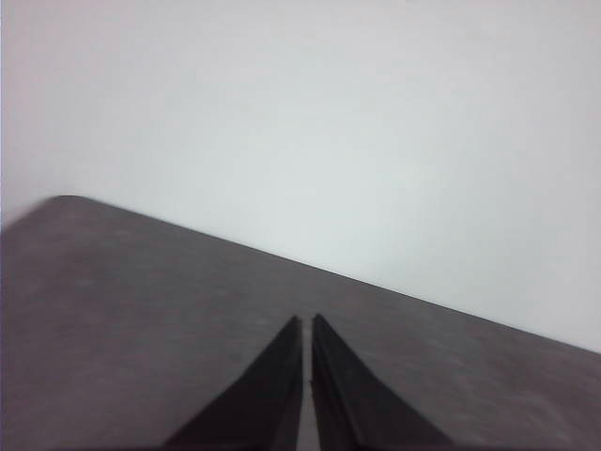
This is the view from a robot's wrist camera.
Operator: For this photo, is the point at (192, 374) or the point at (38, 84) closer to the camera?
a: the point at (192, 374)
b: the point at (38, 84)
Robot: a: the point at (192, 374)
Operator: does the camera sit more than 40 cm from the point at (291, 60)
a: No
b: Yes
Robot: b: Yes
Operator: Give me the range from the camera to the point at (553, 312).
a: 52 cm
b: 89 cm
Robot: b: 89 cm
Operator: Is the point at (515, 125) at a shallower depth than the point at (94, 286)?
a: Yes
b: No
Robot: b: No
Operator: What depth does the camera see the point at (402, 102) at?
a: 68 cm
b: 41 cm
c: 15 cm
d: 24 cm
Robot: a: 68 cm
